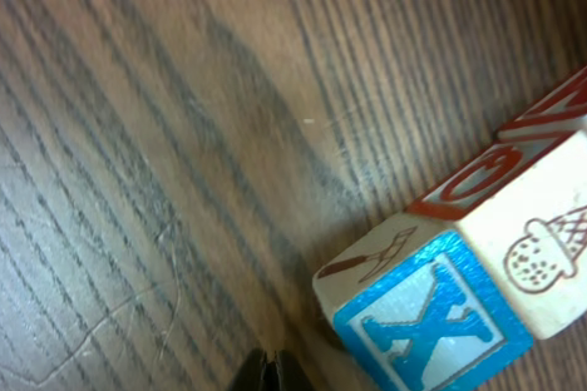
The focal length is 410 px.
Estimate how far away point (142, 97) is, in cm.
10.2
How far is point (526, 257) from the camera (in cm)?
7.7
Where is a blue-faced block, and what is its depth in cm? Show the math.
Location: (429, 328)
Edge pixels: (367, 372), (493, 282)
Apparent size = sqrt((493 - 367)^2 + (372 - 282)^2) = 155 px
Actual size: about 2.9 cm
Depth = focal length * actual size / apparent size = 410 * 2.9 / 155 = 7.7 cm
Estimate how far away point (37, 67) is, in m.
0.100
